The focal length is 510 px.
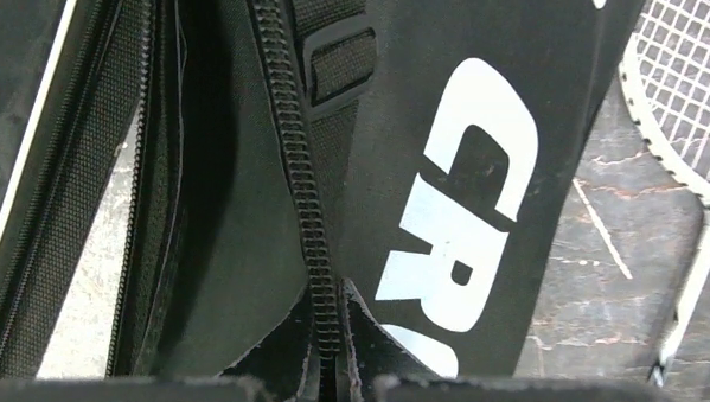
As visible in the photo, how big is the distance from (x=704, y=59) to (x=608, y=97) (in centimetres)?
5.4

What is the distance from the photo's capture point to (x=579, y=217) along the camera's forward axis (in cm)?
25.4

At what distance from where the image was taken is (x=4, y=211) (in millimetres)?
197

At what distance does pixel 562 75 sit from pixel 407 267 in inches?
4.38

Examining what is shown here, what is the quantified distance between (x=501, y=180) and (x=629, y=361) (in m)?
0.121

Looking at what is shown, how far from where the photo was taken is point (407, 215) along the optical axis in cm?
22.5

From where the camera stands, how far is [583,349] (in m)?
0.258

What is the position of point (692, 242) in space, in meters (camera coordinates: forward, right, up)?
(0.266, 0.172, -0.022)

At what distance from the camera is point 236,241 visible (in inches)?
7.81

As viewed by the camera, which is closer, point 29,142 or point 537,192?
point 29,142

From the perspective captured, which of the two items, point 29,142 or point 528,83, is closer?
point 29,142

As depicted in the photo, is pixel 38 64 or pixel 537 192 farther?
pixel 537 192

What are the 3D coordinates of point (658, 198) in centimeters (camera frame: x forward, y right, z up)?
(26.1, 15.2, 0.1)

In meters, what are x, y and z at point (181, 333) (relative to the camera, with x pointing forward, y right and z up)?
(0.201, -0.070, -0.054)

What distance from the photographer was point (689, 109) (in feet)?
0.855

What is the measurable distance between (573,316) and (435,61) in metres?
0.143

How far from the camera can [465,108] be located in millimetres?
226

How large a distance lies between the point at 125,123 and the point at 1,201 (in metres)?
0.057

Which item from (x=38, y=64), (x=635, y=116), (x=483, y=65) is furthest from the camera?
(x=635, y=116)

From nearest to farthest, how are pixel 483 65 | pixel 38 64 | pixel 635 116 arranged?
pixel 38 64, pixel 483 65, pixel 635 116

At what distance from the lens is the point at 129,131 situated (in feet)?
0.703

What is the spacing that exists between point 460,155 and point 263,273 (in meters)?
0.099

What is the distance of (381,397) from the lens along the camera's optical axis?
0.035 m
